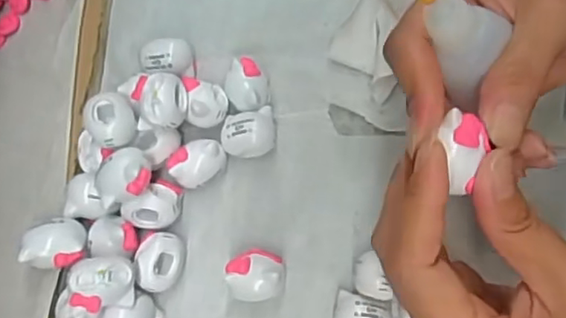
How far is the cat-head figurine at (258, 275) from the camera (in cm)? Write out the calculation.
Opposite edges: (224, 273), (284, 273)
Physical size ≈ 2.7 cm
Apparent size = 284 - 224 = 60 px
Focal length ≈ 600 px
Distance from the camera = focal length · physical size / apparent size = 600 · 2.7 / 60 = 27.0 cm
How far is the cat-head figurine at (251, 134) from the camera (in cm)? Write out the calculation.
Opposite edges: (220, 131), (276, 131)
Physical size ≈ 2.6 cm
Apparent size = 276 - 220 = 56 px
Distance from the camera = focal length · physical size / apparent size = 600 · 2.6 / 56 = 27.9 cm
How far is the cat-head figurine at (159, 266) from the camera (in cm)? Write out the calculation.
Opposite edges: (159, 231), (159, 293)
Physical size ≈ 2.8 cm
Apparent size = 293 - 231 = 62 px
Distance from the camera = focal length · physical size / apparent size = 600 · 2.8 / 62 = 27.1 cm
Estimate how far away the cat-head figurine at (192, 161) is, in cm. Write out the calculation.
Opposite edges: (173, 179), (219, 143)
Physical size ≈ 2.8 cm
Apparent size = √((219 - 173)² + (179 - 143)²) = 58 px
Distance from the camera = focal length · physical size / apparent size = 600 · 2.8 / 58 = 29.0 cm
